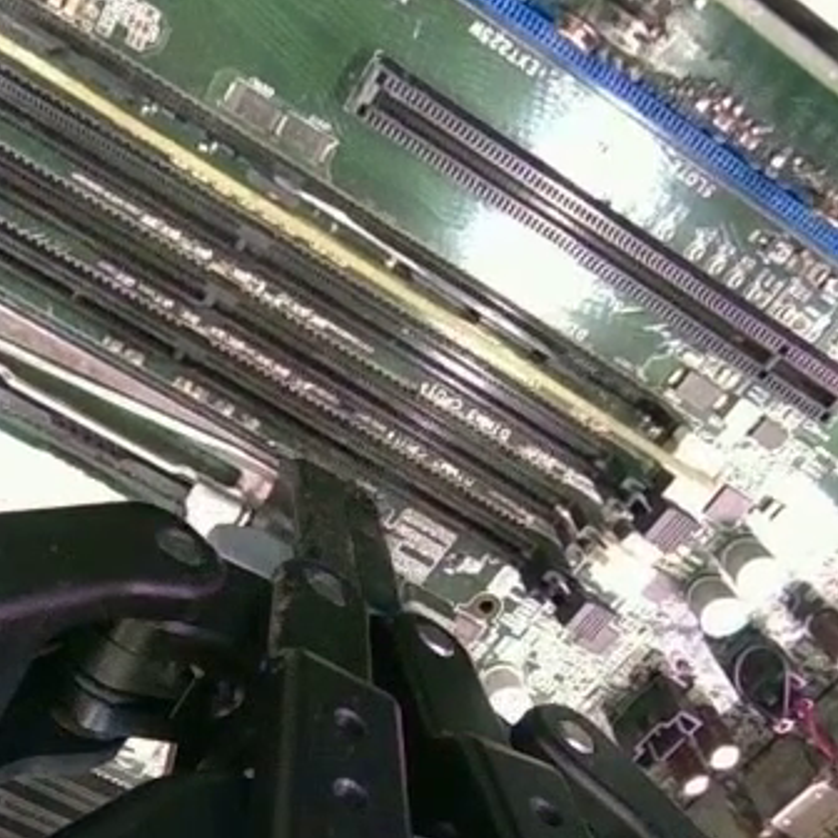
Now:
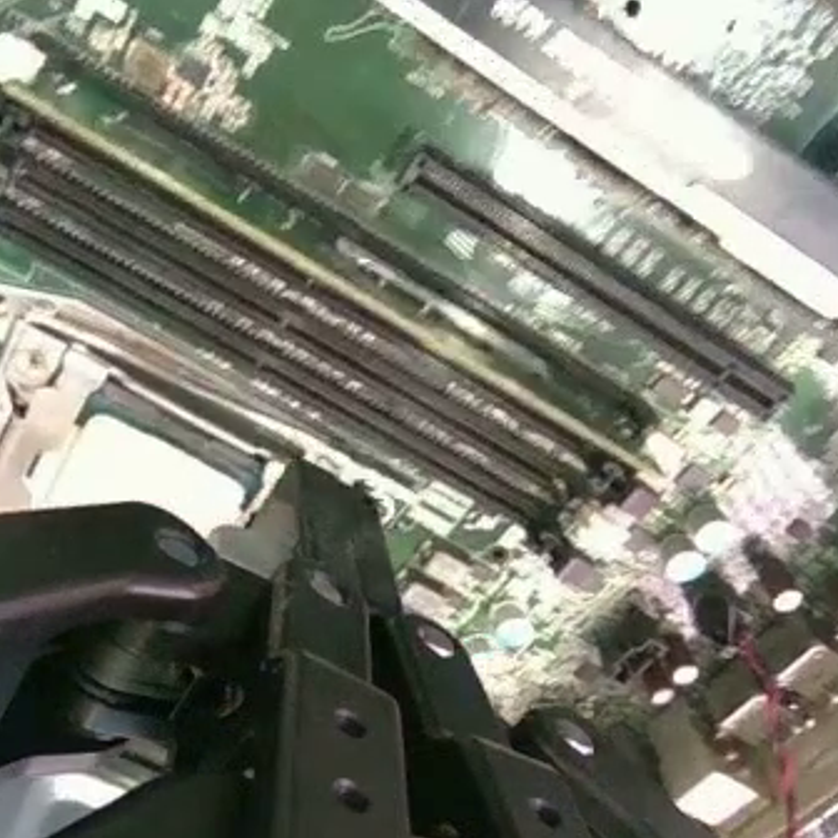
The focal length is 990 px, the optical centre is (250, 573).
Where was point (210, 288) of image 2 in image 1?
[117, 256]
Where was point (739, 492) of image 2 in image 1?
[785, 523]
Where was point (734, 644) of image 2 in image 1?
[790, 715]
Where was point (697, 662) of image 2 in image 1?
[735, 741]
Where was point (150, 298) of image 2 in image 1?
[41, 270]
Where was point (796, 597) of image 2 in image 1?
out of view
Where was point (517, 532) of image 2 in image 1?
[510, 577]
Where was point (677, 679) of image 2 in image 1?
[713, 763]
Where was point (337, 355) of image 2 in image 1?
[281, 344]
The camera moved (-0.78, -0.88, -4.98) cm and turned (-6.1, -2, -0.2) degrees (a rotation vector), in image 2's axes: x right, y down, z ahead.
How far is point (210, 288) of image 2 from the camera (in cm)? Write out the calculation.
In image 1: (117, 256)
Lens distortion: small
With the camera's turn undone = (117, 256) rotated by (6.1, 2, 0.2) degrees = (149, 136)
Parallax in y = 136 - 288 = -152 px
Pixels from centre = 136 - 573 = -437 px
Depth = (focal length * move down - pixels from centre * move ahead) / parallax = (990 * (-0.88) - (-437) * (-4.98)) / (-152) = (-871.2 - 2176.26) / (-152) = -3047.46 / (-152) = 20.0 cm
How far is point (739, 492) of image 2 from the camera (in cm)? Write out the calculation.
In image 1: (785, 523)
Lens distortion: small
With the camera's turn undone = (785, 523) rotated by (6.1, 2, 0.2) degrees = (837, 416)
Parallax in x = 837 - 739 = 98 px
Pixels from centre = 837 - 250 = 587 px
Depth = (focal length * move right - pixels from centre * move ahead) / parallax = (990 * (-0.78) - 587 * (-4.98)) / 98 = (-772.2 - (-2923.26)) / 98 = 2151.06 / 98 = 21.9 cm
